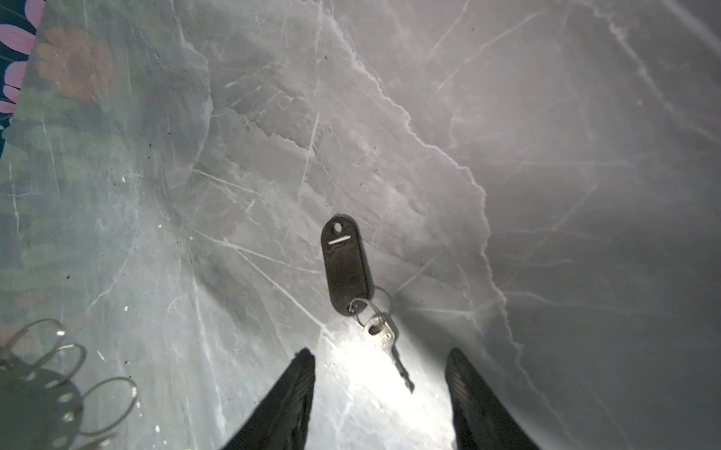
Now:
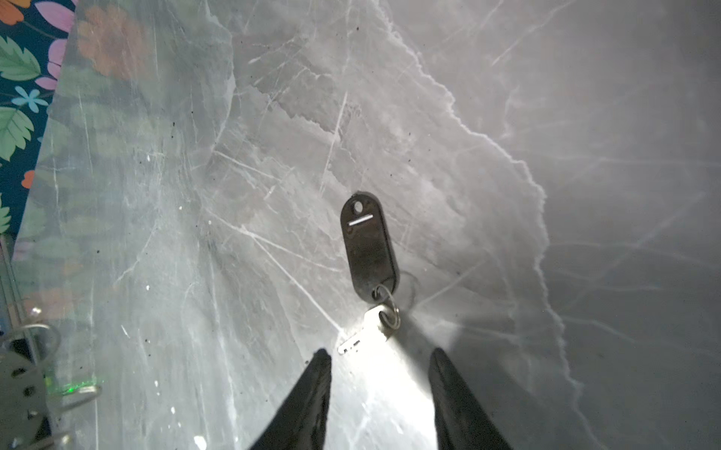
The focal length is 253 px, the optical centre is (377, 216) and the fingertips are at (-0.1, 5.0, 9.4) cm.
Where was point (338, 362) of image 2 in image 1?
[322, 355]
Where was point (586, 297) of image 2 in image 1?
[520, 274]
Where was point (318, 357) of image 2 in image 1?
[299, 357]
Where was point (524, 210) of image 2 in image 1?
[470, 207]
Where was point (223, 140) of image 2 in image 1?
[202, 158]
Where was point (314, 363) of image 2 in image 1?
[295, 363]
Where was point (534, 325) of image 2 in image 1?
[483, 301]
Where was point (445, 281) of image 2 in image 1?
[411, 272]
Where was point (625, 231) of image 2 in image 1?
[545, 219]
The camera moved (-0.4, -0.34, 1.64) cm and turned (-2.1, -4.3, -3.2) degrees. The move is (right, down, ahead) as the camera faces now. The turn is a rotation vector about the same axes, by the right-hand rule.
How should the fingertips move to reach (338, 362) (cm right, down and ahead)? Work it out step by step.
Match in image 1: (322, 355)
Lens distortion: small
With the camera's turn undone = (322, 355) rotated by (2.1, 4.3, 3.2) degrees = (335, 339)
Shift in y = 339 - 362 = -23 px
Pixels from centre = 339 - 216 = 123 px
Depth = (focal length * move down - pixels from centre * move ahead) / shift = (253 * (-0.34) - 123 * 1.64) / (-23) = (-86.02 - 201.72) / (-23) = -287.74 / (-23) = 12.5 cm
Right of the camera: about -1.9 cm
Down from the camera: about 6.8 cm
Offset = (right, down, depth) - fingertips = (-1.9, 6.8, 12.5) - (-0.1, 5.0, 9.4) = (-1.8, 1.8, 3.1) cm
Between the fingers? no
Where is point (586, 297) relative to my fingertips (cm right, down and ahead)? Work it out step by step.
Match in image 1: (520, 274)
Lens distortion: small
With the camera's turn undone = (520, 274) rotated by (2.1, 4.3, 3.2) degrees = (541, 275)
Shift in x = 541 - 586 = -45 px
Pixels from centre = 541 - 377 = 164 px
Depth = (focal length * move right - pixels from centre * move ahead) / shift = (253 * (-0.4) - 164 * 1.64) / (-45) = (-101.2 - 268.96) / (-45) = -370.16 / (-45) = 8.2 cm
Right of the camera = (x - centre x) * depth / focal length = (586 - 377) * 8.2 / 253 = 6.8 cm
Down from the camera = (y - centre y) * depth / focal length = (297 - 216) * 8.2 / 253 = 2.6 cm
Offset = (right, down, depth) - fingertips = (6.8, 2.6, 8.2) - (-0.1, 5.0, 9.4) = (6.9, -2.4, -1.2) cm
Between the fingers? no
